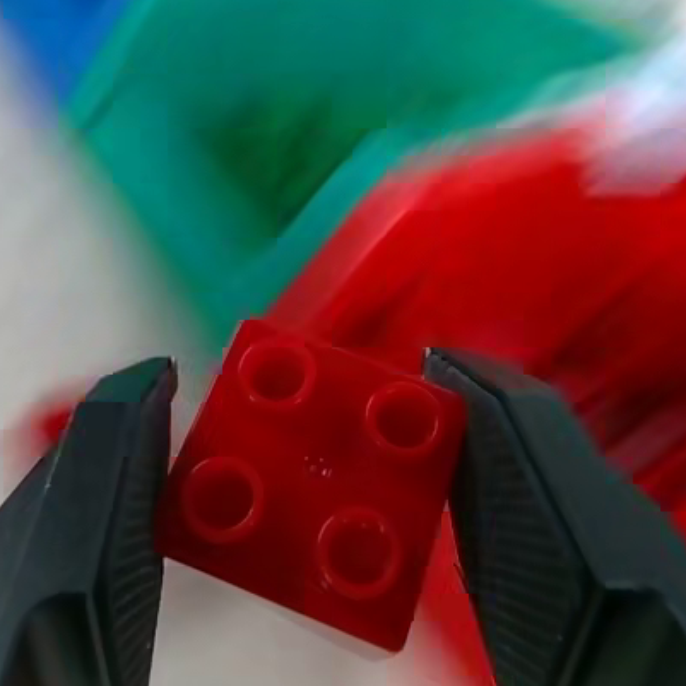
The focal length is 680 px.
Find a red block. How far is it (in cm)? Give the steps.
Location: (310, 479)
Opposite edges: (184, 441), (441, 520)
Apparent span = sqrt((441 - 184)^2 + (520 - 441)^2) = 269 px
Real span ≈ 3.2 cm
Depth = focal length * real span / apparent span = 680 * 3.2 / 269 = 8.1 cm
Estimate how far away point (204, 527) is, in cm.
7.7
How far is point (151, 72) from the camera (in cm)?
22.4
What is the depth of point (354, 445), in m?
0.081
